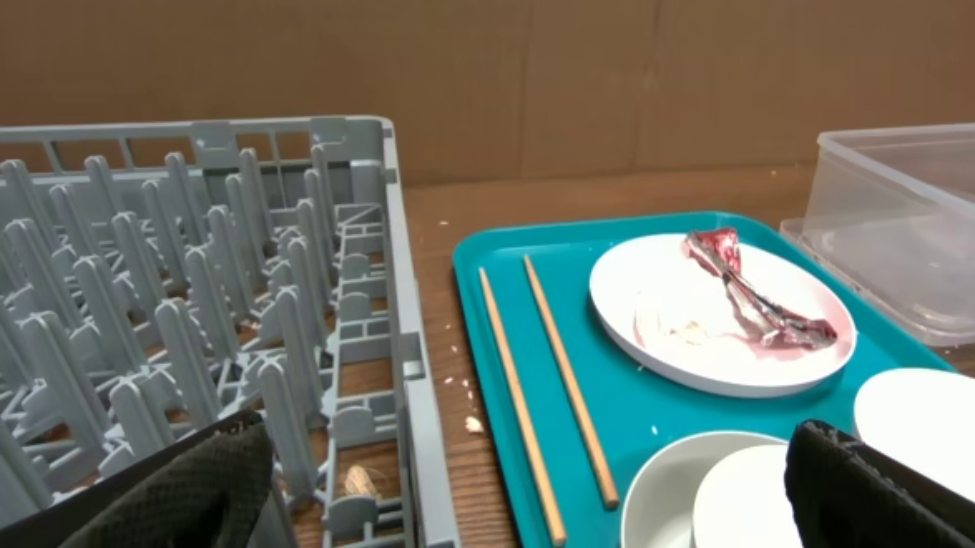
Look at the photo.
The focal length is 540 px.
**Question:** Going 22 centimetres along the direction the fingers point: short of the white plate at x=641, y=264 still?
**Answer:** yes

**Question:** Left of the end effector or right of it, where's the white plate at x=641, y=264?
**Answer:** right

